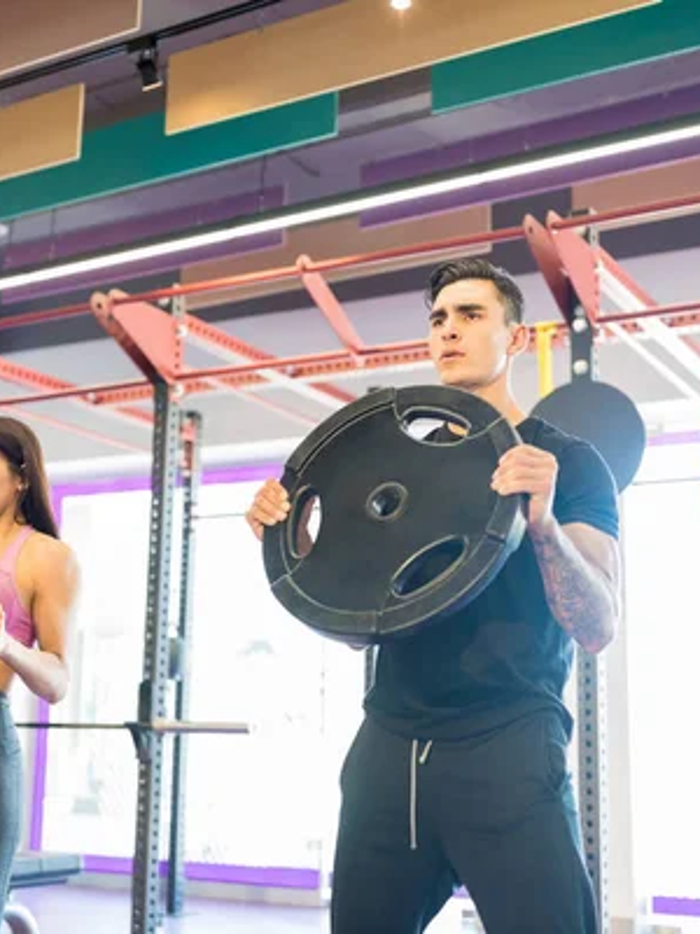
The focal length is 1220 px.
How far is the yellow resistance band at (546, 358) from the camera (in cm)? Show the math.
Endpoints: (545, 321), (542, 396)
Physical size: about 24.2 cm
Size in pixels = sqrt((545 - 542)^2 + (396 - 321)^2) = 75 px
Distance = focal length * physical size / size in pixels = 1220 * 24.2 / 75 = 393.7 cm
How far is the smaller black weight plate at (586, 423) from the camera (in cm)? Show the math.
Endpoints: (542, 397), (635, 478)
Physical size: about 24.4 cm
Size in pixels = sqrt((635 - 542)^2 + (478 - 397)^2) = 123 px
Distance = focal length * physical size / size in pixels = 1220 * 24.4 / 123 = 242.0 cm
